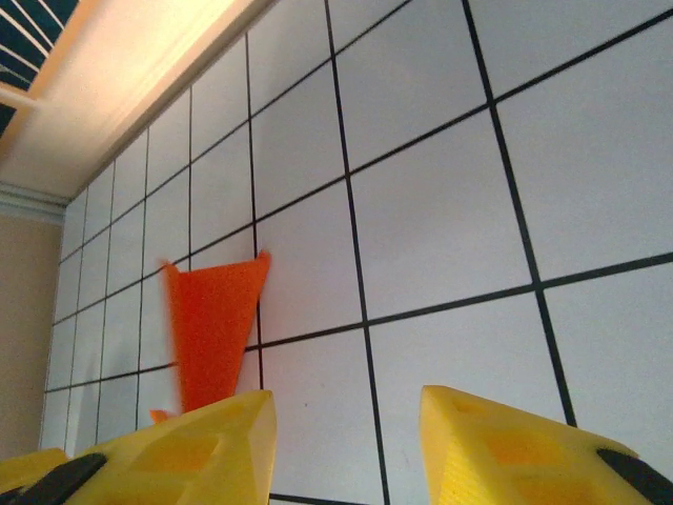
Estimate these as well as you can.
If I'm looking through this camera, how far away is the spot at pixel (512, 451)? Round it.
Around 7 cm

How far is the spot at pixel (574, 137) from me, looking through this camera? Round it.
Around 19 cm

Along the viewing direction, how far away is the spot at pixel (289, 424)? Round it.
Around 28 cm

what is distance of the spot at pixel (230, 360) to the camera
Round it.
Around 32 cm

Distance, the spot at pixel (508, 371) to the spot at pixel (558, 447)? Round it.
Around 14 cm

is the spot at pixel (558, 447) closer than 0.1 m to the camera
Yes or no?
Yes

